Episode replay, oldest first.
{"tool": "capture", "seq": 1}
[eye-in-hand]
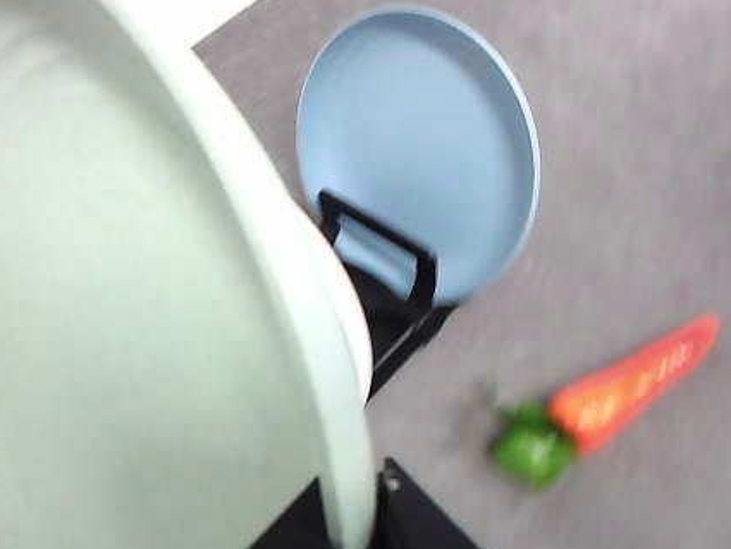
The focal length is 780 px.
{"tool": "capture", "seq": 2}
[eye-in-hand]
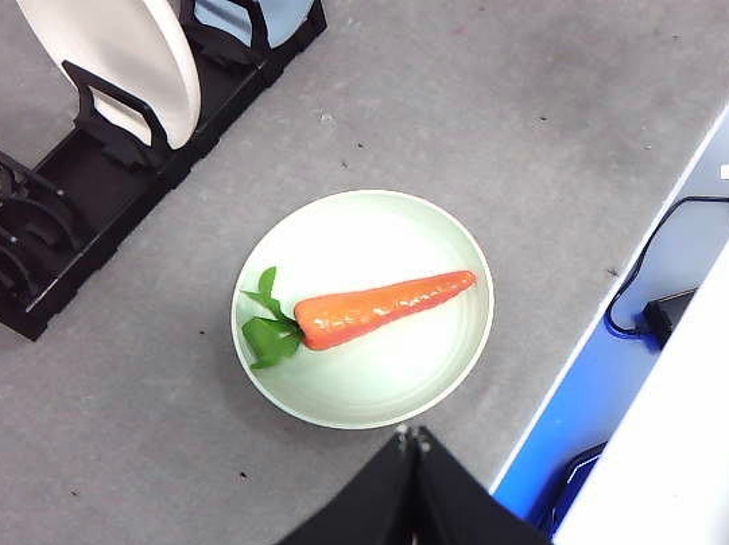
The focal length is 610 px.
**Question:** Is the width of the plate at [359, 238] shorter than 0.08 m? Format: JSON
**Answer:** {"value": false}

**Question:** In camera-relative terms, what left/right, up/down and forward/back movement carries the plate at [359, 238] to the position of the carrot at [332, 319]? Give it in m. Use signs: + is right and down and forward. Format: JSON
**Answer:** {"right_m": -0.015, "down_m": 0.067, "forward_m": -0.052}

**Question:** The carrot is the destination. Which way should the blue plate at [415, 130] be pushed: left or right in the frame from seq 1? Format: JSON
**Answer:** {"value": "right"}

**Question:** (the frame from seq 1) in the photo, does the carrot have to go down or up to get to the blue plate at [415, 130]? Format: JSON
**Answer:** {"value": "up"}

